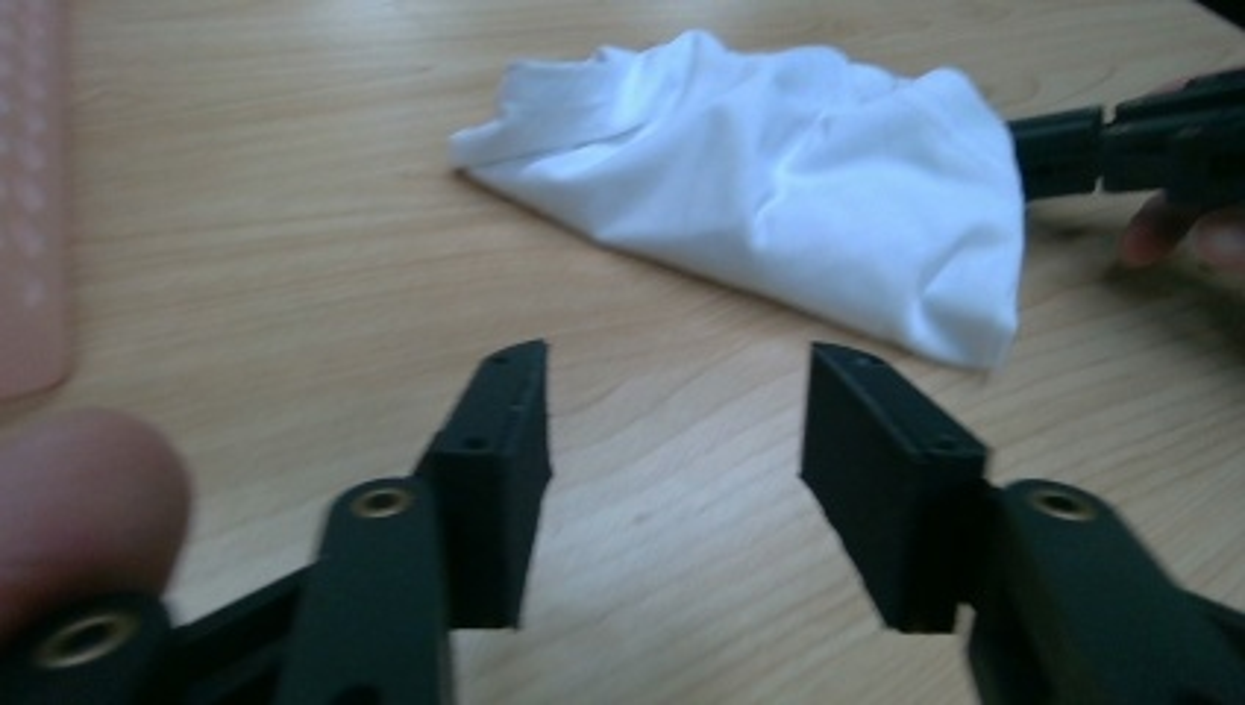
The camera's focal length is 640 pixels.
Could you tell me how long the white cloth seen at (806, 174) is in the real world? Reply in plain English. The estimated length of the white cloth seen at (806, 174) is 15.7 centimeters.
